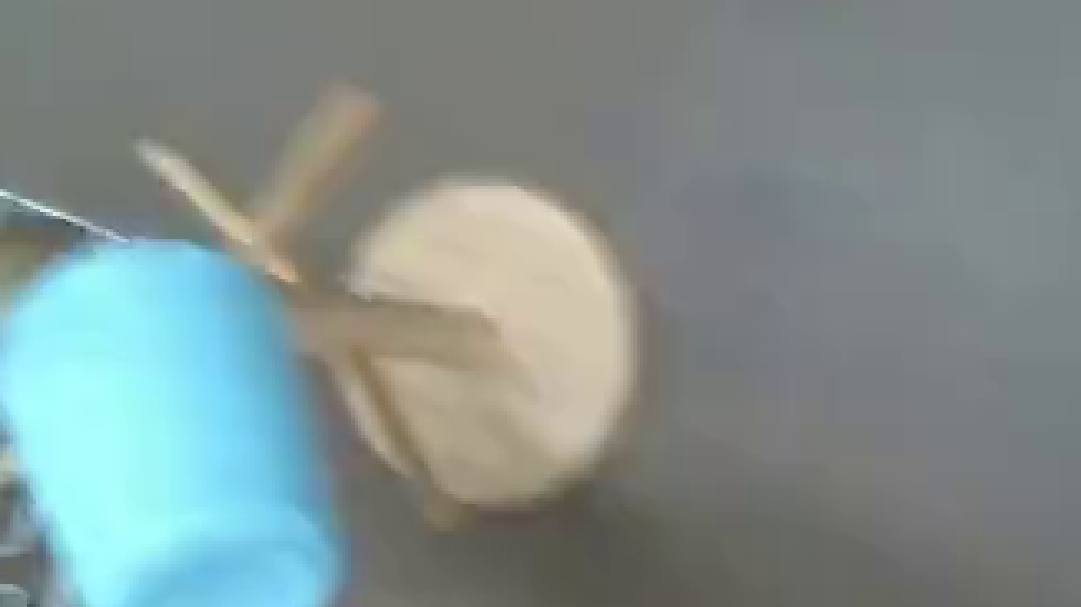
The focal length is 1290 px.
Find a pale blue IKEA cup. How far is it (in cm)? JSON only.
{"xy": [144, 379], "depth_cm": 29.2}
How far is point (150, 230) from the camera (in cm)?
67.3
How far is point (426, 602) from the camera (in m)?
0.637
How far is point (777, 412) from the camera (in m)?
0.576
